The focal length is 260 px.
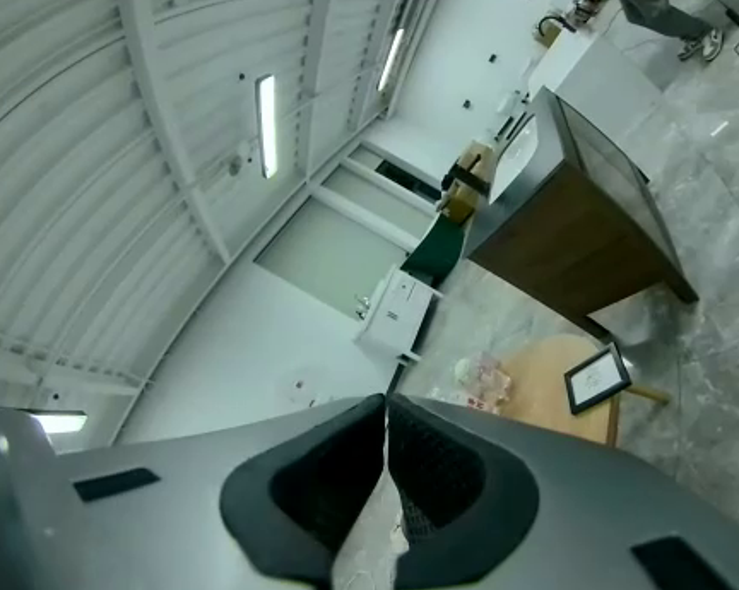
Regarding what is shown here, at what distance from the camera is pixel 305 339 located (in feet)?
10.851

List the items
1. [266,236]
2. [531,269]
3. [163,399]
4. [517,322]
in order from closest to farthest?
[531,269], [517,322], [163,399], [266,236]

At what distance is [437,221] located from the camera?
3.758m

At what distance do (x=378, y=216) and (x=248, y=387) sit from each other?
3397mm

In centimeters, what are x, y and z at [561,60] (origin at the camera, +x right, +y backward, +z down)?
(139.7, -114.4, -171.6)

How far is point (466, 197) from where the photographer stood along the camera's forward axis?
3.651 metres

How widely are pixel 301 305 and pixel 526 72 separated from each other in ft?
18.167

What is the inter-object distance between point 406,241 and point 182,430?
163.24 inches

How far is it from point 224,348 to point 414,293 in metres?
2.530

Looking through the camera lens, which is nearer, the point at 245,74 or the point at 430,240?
the point at 245,74

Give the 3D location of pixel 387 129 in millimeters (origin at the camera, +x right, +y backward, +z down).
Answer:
(348, -4954, -3622)

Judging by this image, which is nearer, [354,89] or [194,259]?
[194,259]

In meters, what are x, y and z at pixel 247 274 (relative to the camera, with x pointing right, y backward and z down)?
(-1.713, -3.444, -0.269)

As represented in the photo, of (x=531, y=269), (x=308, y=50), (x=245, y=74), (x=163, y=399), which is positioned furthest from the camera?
(x=163, y=399)

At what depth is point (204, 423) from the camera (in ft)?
8.674

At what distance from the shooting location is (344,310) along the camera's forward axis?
368.4 centimetres

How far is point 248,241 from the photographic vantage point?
11.407ft

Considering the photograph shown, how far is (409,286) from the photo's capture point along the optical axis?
11.143ft

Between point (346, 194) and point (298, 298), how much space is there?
222.3cm

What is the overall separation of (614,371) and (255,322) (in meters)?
3.461

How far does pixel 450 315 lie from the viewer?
2.855 m

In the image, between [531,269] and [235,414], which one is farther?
[235,414]

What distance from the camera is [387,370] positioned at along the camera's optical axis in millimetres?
3407
